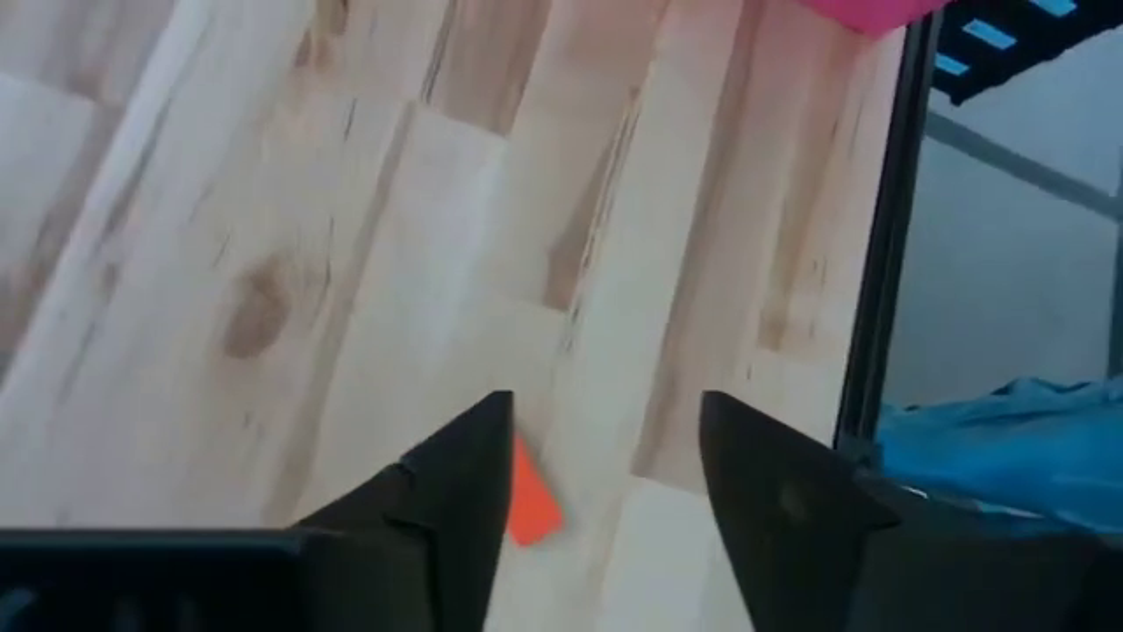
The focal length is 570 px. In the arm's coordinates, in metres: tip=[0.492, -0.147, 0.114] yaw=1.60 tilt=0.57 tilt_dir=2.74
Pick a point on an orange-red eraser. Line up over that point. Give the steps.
Orange-red eraser: at (536, 520)
Going straight down, the gripper lands at: (512, 417)
Offset right in the image ≈ 0.009 m
Offset up in the image ≈ -0.039 m
Image right, in the arm's axes = (cos(yaw), sin(yaw)) = (cos(1.60), sin(1.60)) = (-0.029, 1.000)
Image up, in the arm's axes = (-sin(yaw), cos(yaw)) = (-1.000, -0.029)
Move = offset right · image right + offset up · image up = 0.009 · (-0.029, 1.000) + (-0.039) · (-1.000, -0.029) = (0.039, 0.010) m
Goal = tip + move = (0.492, -0.147) + (0.039, 0.010) = (0.531, -0.137) m
Distance to move = √(0.039² + 0.010²) = 0.040 m
Lined up before moving (within 0.02 m)? 0.040 ≥ 0.02, so no
